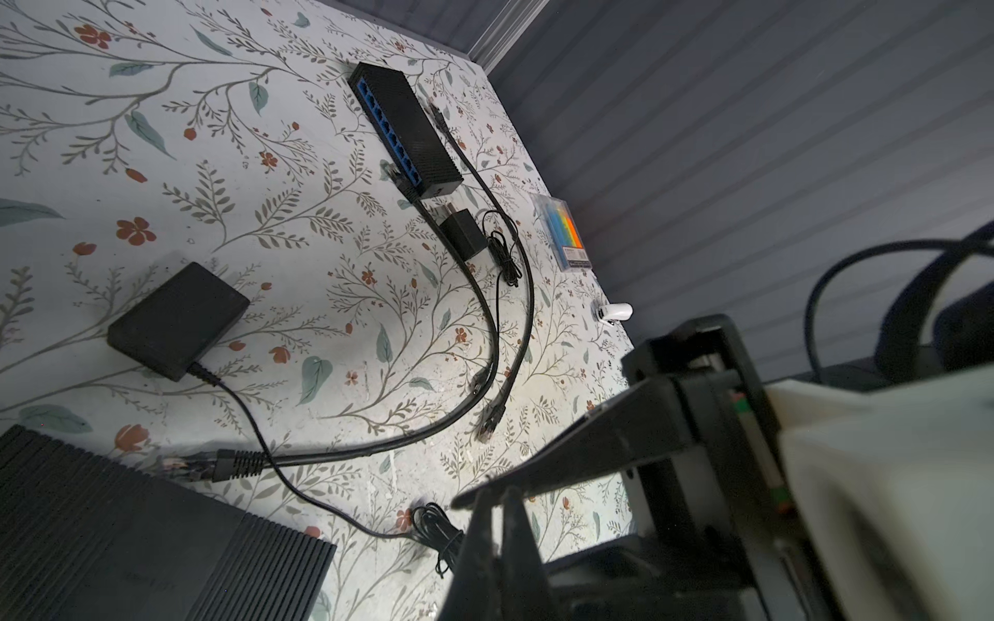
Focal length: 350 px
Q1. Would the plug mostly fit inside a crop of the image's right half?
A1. no

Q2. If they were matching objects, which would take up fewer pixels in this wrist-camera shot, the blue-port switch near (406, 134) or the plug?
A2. the blue-port switch

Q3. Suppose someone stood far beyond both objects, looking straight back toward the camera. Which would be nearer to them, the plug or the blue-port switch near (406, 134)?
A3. the blue-port switch

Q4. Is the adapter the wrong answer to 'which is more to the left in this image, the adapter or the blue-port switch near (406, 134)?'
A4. no

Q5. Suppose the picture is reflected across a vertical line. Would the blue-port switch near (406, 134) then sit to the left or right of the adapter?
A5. left

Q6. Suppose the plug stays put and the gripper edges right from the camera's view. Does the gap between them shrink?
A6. no

